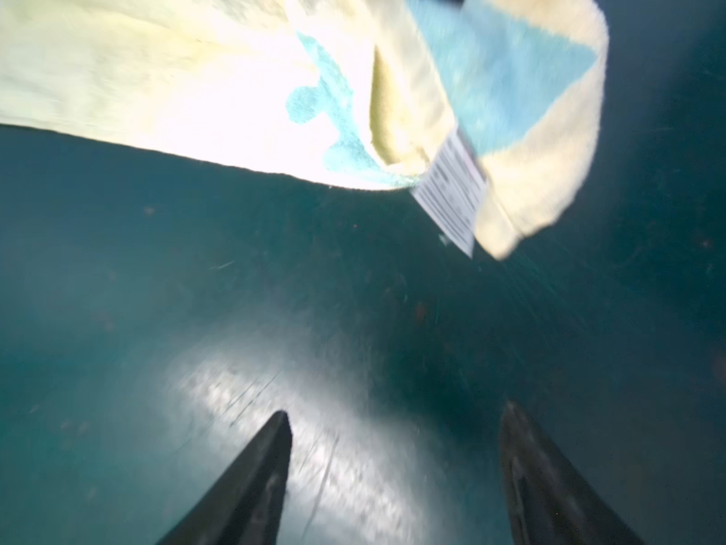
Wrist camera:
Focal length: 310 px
Has the care label at x=456, y=189 got more than 7 in of space between it and the camera? No.
Kindly provide the distance between the care label at x=456, y=189 and pixel x=428, y=342. 3 in.
Estimate depth: pixel x=677, y=341. 5 in.
Depth of pixel x=428, y=342 from the viewer? 6 in.
Tell me how far into the scene pixel x=481, y=456 sits, measured from the camera. 6 in.
